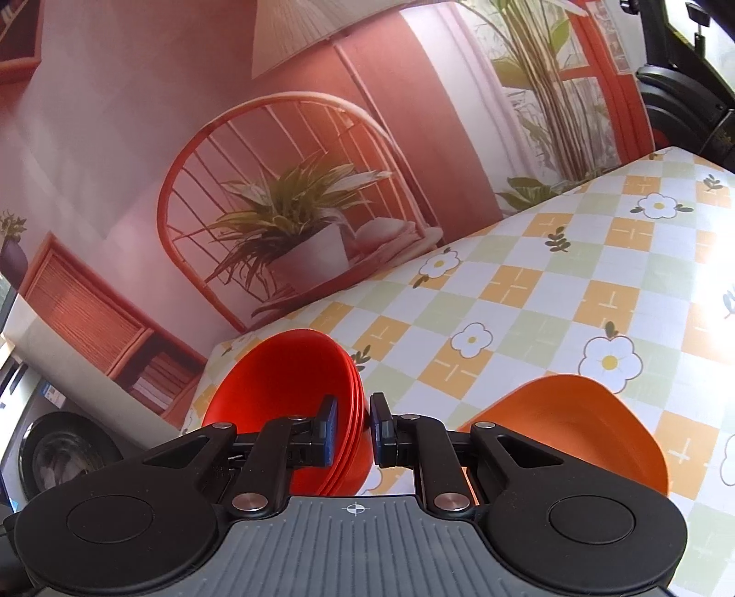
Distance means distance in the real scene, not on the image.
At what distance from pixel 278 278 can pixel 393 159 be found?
287 millimetres

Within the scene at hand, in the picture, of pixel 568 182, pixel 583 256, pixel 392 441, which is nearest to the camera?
pixel 392 441

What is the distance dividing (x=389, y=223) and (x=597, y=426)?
45.9 cm

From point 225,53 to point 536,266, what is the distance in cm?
48.1

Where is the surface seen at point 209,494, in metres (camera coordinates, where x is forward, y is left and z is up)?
(0.065, 0.032, -0.039)

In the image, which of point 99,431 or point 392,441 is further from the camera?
point 99,431

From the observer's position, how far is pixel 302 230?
550 millimetres

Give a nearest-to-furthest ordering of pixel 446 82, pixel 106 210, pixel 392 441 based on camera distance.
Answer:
pixel 392 441
pixel 446 82
pixel 106 210

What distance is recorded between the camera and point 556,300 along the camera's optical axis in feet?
0.964

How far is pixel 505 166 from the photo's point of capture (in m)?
0.491

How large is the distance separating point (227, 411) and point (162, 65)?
18.61 inches

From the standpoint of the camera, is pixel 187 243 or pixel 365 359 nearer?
pixel 365 359

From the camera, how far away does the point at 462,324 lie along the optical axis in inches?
13.60

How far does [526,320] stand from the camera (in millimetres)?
301

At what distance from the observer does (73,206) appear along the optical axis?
415mm

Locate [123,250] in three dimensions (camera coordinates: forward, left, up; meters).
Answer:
(0.492, 0.393, 0.122)

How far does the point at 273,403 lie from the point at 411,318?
23.8 cm

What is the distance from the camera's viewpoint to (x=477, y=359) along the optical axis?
0.307m

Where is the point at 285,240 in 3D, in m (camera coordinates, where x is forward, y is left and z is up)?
(0.557, 0.109, 0.133)

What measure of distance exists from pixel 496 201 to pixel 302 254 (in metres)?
0.350

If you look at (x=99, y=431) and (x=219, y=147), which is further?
(x=99, y=431)

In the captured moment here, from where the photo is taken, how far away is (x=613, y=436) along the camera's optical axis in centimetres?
16.3

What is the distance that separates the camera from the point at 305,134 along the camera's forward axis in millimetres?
442
